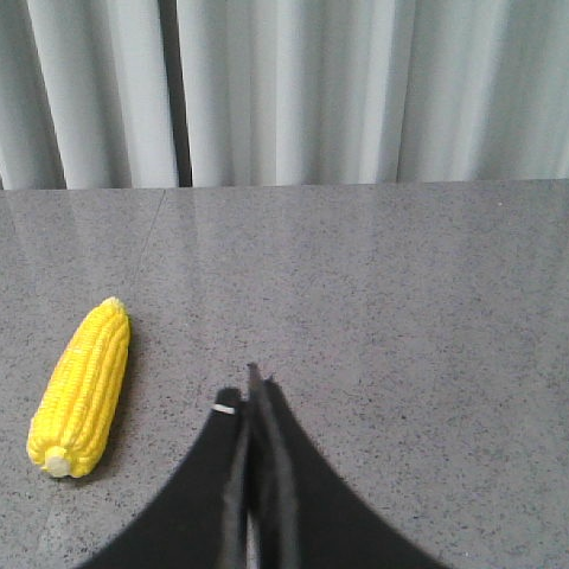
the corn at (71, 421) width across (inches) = 1.9
